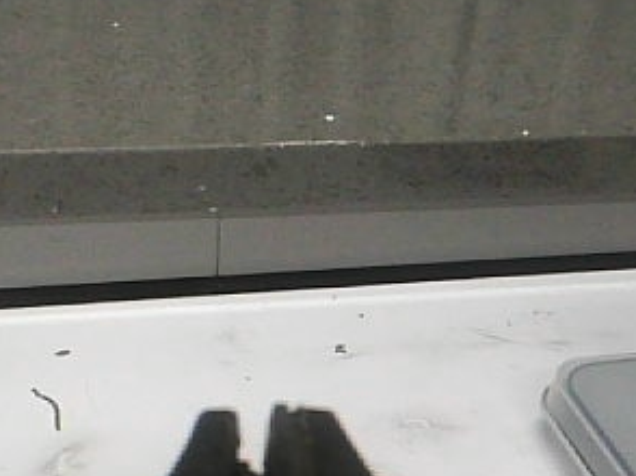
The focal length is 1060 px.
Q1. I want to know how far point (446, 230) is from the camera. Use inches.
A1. Estimated at 24.5 in.

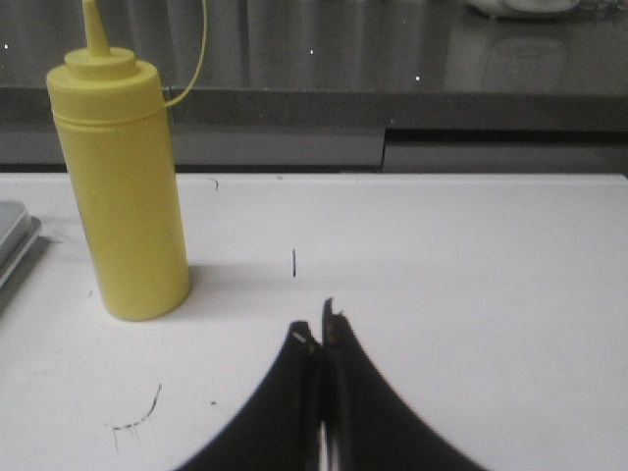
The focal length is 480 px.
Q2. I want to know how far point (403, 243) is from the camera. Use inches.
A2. Estimated at 17.1 in.

